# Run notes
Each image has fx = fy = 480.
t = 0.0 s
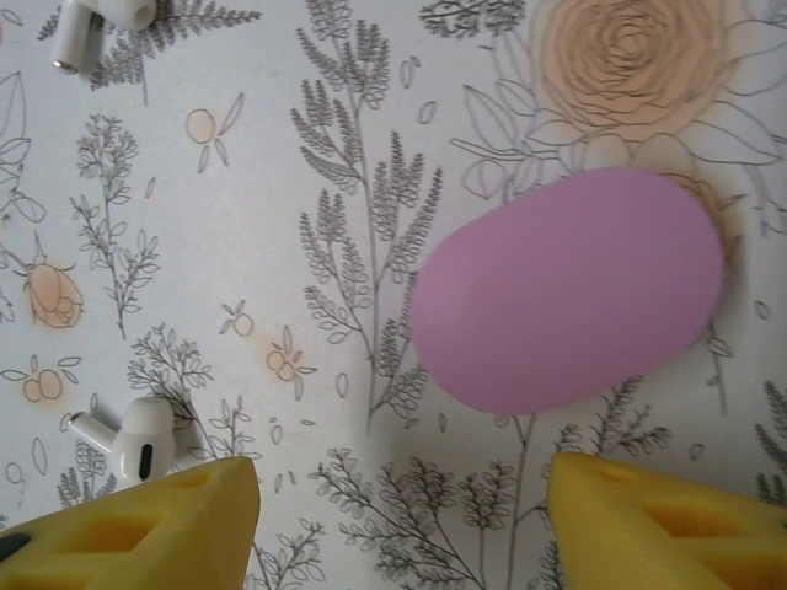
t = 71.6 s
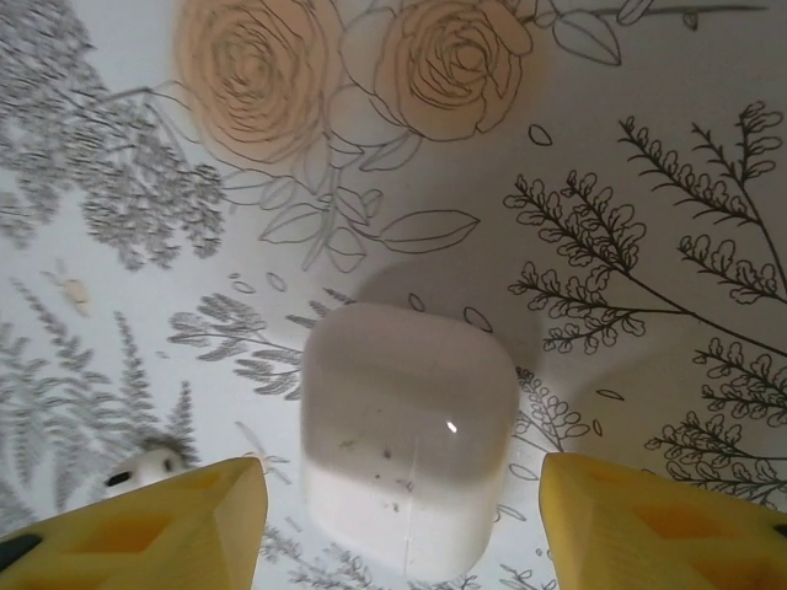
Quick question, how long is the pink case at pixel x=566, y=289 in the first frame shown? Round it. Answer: I'd guess 3 in.
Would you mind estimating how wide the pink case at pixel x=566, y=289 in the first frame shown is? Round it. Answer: Maybe 2 in.
